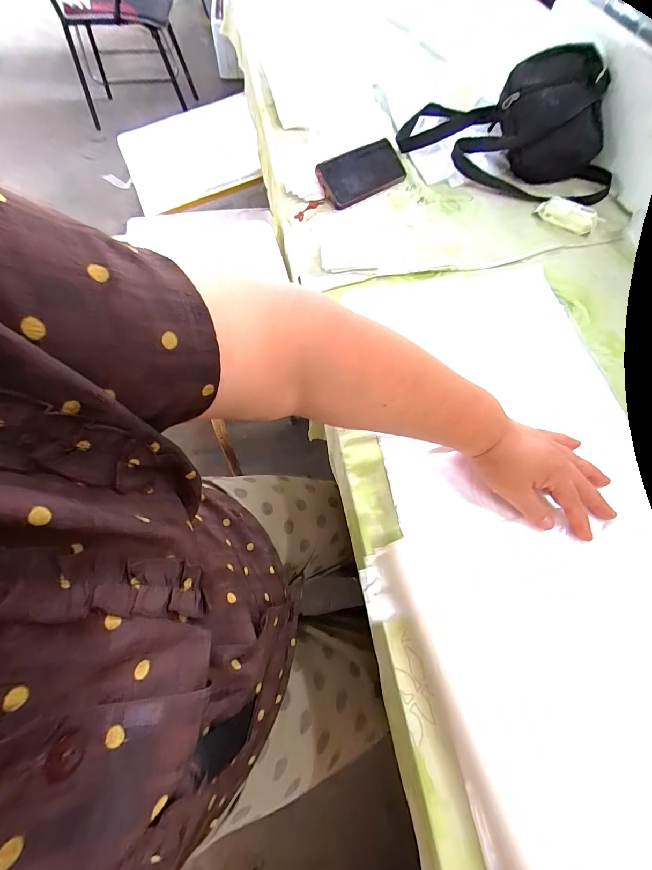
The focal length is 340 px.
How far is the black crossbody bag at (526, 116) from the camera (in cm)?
59.0
